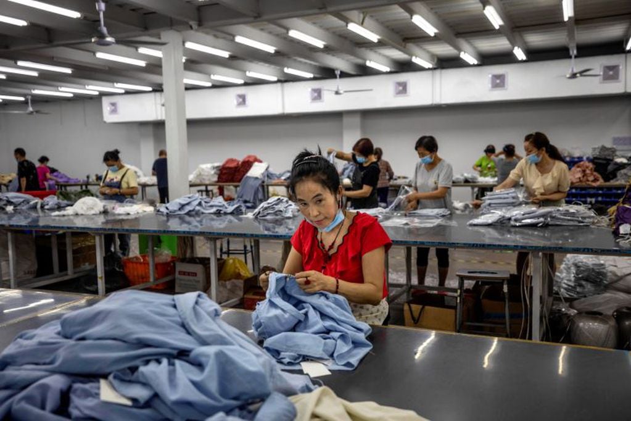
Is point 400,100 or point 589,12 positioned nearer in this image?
point 589,12

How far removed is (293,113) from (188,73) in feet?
8.73

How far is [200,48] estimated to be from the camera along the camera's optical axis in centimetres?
936

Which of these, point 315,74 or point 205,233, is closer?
point 205,233

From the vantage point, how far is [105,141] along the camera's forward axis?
651 inches

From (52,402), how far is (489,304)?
368cm

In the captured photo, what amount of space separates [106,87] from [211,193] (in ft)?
13.8

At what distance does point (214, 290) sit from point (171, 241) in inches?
76.3

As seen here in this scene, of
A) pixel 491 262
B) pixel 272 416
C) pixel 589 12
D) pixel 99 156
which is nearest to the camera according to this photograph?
pixel 272 416

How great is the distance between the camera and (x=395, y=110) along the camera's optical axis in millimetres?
12969

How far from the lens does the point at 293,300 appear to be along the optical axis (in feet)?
5.98

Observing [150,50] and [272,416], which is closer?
[272,416]

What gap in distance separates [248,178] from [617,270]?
4201 mm

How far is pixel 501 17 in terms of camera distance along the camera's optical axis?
7.76 m

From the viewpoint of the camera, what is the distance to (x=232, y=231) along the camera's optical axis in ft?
13.4

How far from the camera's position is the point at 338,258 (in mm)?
2203

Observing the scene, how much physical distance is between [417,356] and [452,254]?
6.42 m

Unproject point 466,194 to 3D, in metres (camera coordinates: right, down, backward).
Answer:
(3.56, -0.39, -12.52)

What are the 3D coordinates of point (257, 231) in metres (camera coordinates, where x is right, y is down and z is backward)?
(-0.44, 0.16, -4.07)

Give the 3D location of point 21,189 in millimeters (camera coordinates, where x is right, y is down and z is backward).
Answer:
(-5532, -400, -9984)

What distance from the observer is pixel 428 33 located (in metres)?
8.58

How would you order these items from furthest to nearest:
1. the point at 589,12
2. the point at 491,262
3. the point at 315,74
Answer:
the point at 315,74
the point at 589,12
the point at 491,262

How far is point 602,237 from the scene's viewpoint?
3391mm
